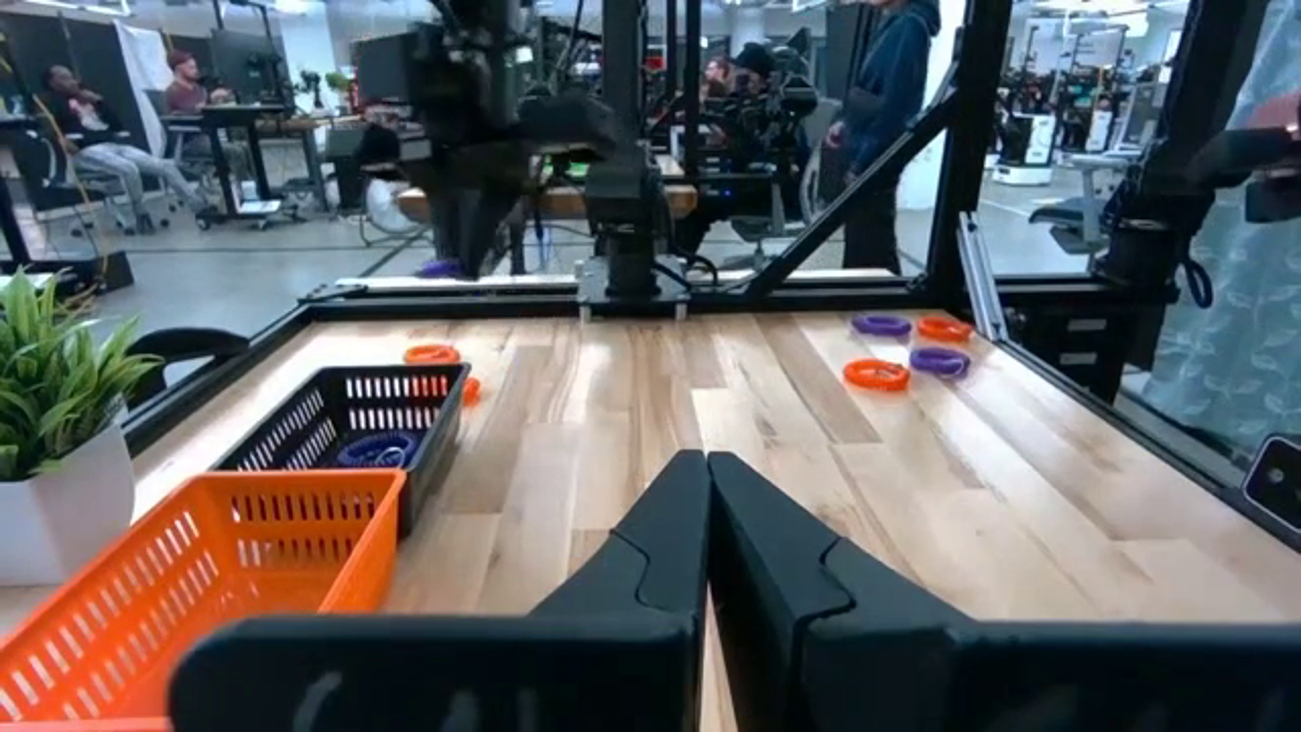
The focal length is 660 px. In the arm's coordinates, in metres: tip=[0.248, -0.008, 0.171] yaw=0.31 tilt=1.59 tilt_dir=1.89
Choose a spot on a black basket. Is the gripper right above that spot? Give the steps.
Black basket: at (358, 403)
Spot straight below the gripper: below the picture
Offset right in the picture ≈ -0.237 m
Offset up in the picture ≈ 0.355 m
Picture right, in the arm's axes = (cos(yaw), sin(yaw)) = (cos(0.31), sin(0.31)) = (0.952, 0.305)
Picture up, in the arm's axes = (-sin(yaw), cos(yaw)) = (-0.305, 0.952)
Move = offset right * picture right + offset up * picture up = -0.237 * (0.952, 0.305) + 0.355 * (-0.305, 0.952) = (-0.334, 0.266) m
Goal = tip + move = (0.248, -0.008) + (-0.334, 0.266) = (-0.086, 0.258) m
Length of the move = sqrt((-0.334)^2 + 0.266^2) = 0.427 m
Lined up (within 0.02 m)? 0.427 >= 0.02, so no
